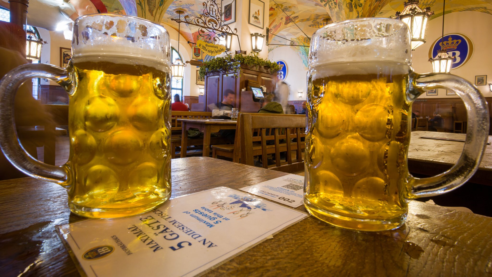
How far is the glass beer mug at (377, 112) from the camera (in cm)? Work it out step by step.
Edges: (390, 18), (390, 229)
Physical size ~ 29.4 cm
Size in the image = 229 - 18 = 211 px
Focal length ~ 250 px
Distance = focal length * physical size / size in the image = 250 * 29.4 / 211 = 34.8 cm
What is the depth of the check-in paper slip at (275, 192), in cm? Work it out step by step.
Edges: (243, 187), (299, 206)
Physical size ~ 12.8 cm
Size in the image = sqrt((299 - 243)**2 + (206 - 187)**2) = 59 px
Distance = focal length * physical size / size in the image = 250 * 12.8 / 59 = 54.2 cm
